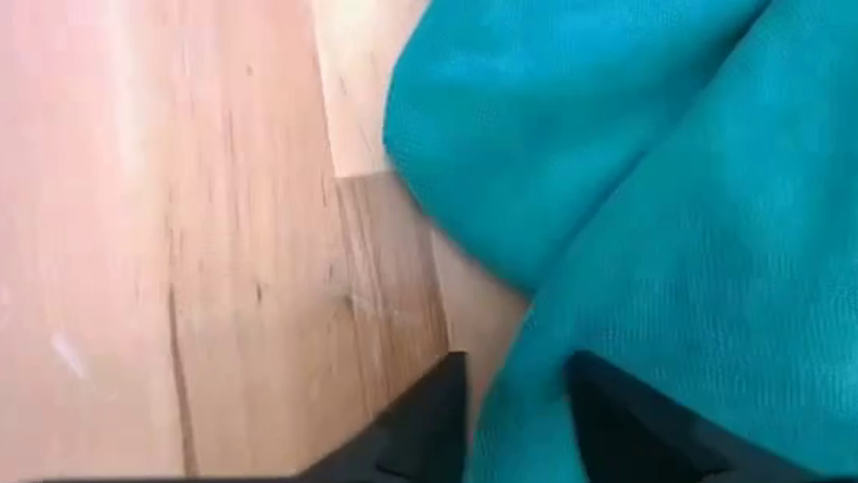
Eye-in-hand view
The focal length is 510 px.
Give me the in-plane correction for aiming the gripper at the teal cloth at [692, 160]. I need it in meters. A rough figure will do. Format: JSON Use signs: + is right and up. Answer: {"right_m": 0.04, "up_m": 0.04}
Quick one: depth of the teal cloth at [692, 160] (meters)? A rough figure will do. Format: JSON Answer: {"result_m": 0.11}
